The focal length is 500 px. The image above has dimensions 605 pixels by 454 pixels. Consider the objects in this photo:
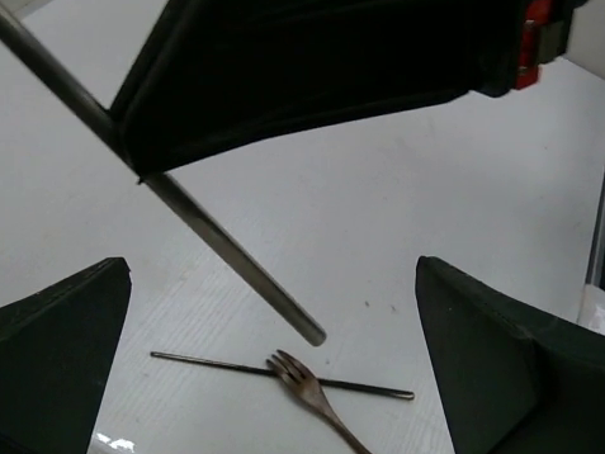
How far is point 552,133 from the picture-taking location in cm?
67.7

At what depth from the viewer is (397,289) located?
49.3 cm

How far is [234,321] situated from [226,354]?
0.098ft

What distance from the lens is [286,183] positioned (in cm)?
52.2

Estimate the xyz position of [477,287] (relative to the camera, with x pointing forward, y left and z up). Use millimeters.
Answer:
(115, -40, -14)

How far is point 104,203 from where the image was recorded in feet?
1.498

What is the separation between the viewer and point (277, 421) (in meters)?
0.402

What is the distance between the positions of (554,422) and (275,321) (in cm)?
37.9

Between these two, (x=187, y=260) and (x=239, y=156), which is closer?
(x=187, y=260)

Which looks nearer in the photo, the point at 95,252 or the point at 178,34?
the point at 178,34

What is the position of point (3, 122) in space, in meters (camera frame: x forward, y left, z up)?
(0.472, 0.294, 0.103)

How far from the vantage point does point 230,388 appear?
1.331 feet

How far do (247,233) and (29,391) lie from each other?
38.7 centimetres

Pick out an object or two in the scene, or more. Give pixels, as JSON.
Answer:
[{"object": "held chopstick", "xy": [226, 251]}]

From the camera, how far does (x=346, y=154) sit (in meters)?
0.565

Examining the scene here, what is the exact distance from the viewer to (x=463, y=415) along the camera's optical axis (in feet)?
0.374

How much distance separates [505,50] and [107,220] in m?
0.409
